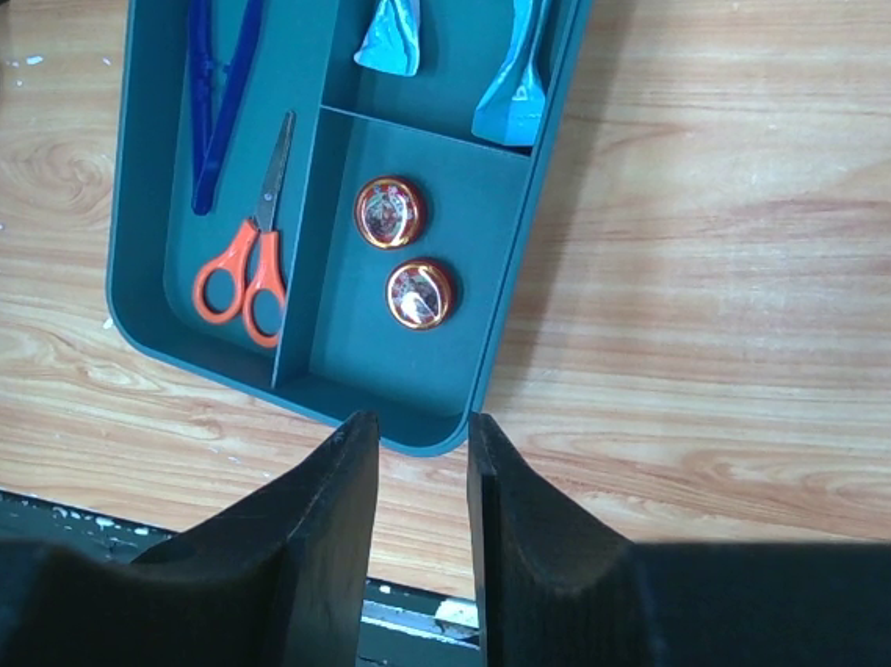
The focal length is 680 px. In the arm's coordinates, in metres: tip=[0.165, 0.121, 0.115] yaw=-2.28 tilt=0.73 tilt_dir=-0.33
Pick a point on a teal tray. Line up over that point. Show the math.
Teal tray: pixel (417, 376)
Where the gripper would land: (521, 341)
Gap right in the image ≈ -0.040 m
Gap up in the image ≈ -0.016 m
Image right, in the arm's axes = (cos(yaw), sin(yaw)) = (cos(-2.28), sin(-2.28)) = (-0.651, -0.759)
Image up, in the arm's axes = (-sin(yaw), cos(yaw)) = (0.759, -0.651)
Move = gap right · image right + gap up · image up = -0.040 · (-0.651, -0.759) + (-0.016) · (0.759, -0.651) = (0.014, 0.041) m
New position = tip + move = (0.165, 0.121) + (0.014, 0.041) = (0.179, 0.162) m
Distance to move = √(0.014² + 0.041²) = 0.043 m
Lined up before moving (within 0.02 m)? 0.043 ≥ 0.02, so no
